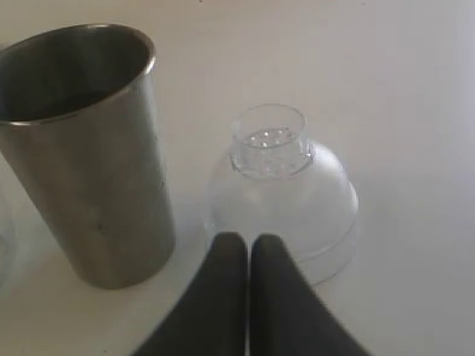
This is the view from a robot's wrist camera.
Prompt: How much space is there between your fingertips and the stainless-steel tumbler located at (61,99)? Tell me briefly.
Response: 22.8 centimetres from the fingertips.

